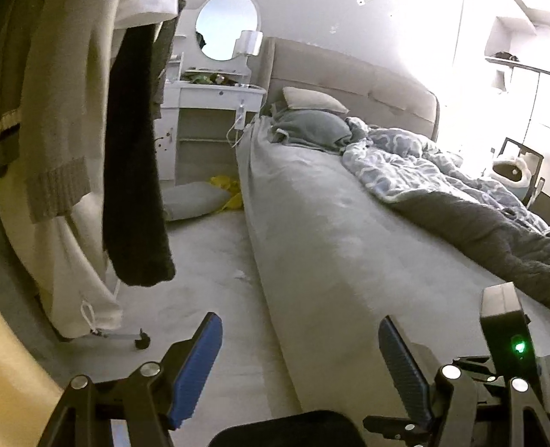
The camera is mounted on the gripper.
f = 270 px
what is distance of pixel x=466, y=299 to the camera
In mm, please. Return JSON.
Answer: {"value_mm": 335}
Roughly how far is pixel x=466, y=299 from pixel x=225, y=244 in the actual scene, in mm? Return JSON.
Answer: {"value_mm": 965}
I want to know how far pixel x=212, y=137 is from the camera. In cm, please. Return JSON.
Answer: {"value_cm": 161.2}
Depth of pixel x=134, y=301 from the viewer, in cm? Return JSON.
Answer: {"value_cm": 76.8}
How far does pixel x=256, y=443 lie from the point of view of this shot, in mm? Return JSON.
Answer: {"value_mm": 253}
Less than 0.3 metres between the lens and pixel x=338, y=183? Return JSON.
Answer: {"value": false}
